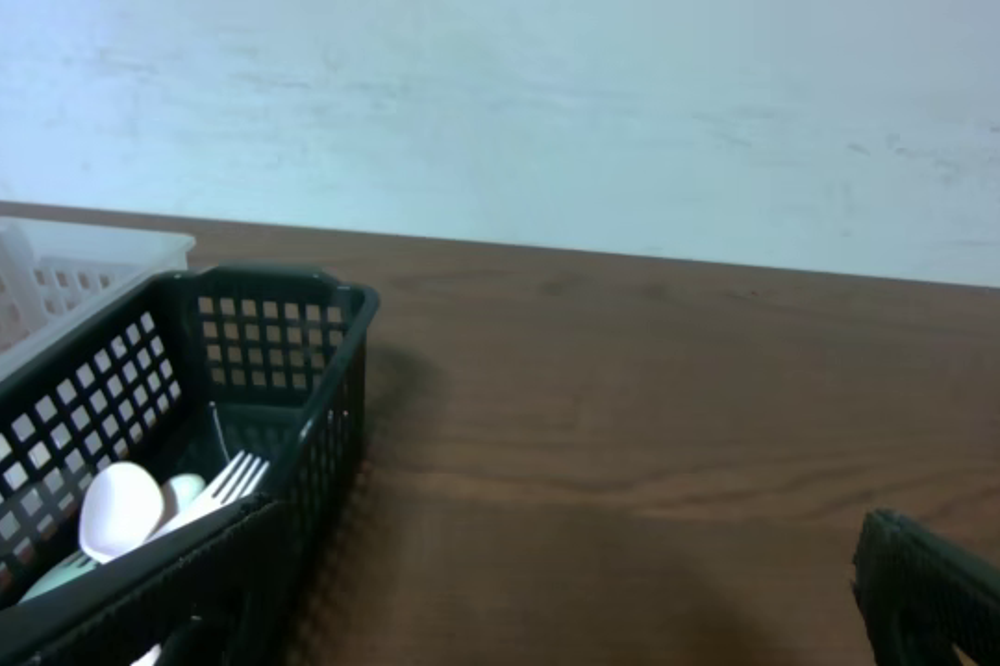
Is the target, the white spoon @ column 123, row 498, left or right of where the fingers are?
left
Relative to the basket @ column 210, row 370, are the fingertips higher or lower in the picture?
lower
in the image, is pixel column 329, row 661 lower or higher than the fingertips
lower
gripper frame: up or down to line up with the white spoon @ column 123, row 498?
down
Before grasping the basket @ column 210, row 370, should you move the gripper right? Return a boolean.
false
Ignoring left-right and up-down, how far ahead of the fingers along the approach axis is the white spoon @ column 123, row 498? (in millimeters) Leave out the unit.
142
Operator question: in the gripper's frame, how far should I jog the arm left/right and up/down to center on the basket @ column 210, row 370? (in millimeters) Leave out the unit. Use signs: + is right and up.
[-212, -96]
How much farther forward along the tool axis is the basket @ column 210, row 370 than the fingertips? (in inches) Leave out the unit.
9.3
